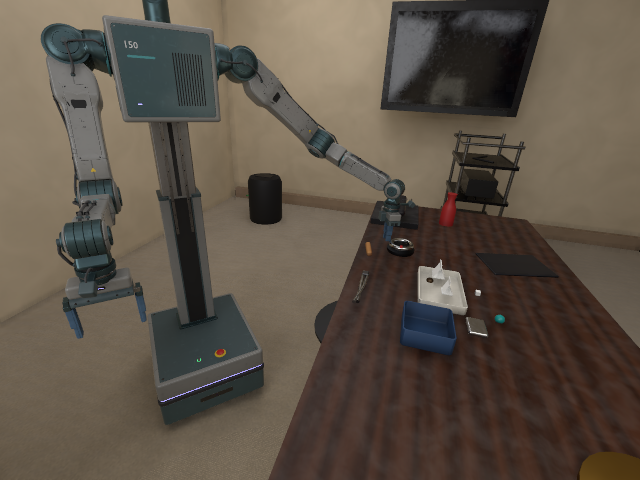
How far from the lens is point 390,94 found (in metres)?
3.013

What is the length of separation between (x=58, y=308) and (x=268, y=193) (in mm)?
1921

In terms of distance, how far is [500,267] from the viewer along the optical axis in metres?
1.216

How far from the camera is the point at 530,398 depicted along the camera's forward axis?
0.697 meters

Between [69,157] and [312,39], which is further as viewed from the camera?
[312,39]

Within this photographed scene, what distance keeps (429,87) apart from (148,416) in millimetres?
3171

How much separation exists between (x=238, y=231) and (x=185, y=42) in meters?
2.381

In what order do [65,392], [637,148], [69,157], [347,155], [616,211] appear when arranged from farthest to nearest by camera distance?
[616,211] → [637,148] → [69,157] → [65,392] → [347,155]

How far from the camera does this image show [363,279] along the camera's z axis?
1.096 metres

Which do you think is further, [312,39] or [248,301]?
[312,39]

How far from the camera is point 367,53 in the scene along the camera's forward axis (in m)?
3.229

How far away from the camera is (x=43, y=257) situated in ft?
6.785

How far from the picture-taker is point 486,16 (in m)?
2.597

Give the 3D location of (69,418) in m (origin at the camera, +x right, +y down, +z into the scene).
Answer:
(-1.085, 0.773, 1.377)

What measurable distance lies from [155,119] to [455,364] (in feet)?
3.611

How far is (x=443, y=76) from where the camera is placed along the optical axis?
2.841 metres

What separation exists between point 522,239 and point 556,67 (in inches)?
94.32

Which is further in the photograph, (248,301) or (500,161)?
(500,161)

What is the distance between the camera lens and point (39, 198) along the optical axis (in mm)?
1992

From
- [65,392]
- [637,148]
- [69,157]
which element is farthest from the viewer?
[637,148]

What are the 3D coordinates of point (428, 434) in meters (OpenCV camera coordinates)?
(0.209, 0.375, 0.613)

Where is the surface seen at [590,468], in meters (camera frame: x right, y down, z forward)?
(0.472, 0.398, 0.554)

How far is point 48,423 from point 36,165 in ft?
4.891
